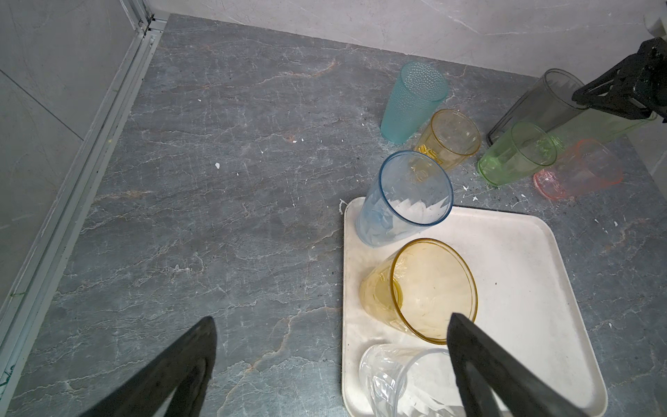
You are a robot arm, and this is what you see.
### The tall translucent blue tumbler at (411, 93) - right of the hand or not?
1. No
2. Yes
2. Yes

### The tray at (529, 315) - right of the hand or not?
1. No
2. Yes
2. Yes

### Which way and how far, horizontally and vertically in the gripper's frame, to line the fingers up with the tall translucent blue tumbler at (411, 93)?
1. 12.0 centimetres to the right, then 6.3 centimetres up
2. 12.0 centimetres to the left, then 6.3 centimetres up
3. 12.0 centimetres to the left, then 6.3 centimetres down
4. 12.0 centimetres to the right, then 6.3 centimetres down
1. 12.0 centimetres to the right, then 6.3 centimetres up

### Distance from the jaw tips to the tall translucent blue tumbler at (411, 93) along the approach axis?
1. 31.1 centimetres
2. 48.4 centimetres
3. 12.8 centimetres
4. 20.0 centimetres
1. 31.1 centimetres

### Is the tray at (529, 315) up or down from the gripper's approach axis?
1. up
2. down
2. down

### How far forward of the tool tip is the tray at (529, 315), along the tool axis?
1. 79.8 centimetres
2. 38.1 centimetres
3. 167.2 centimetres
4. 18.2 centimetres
4. 18.2 centimetres

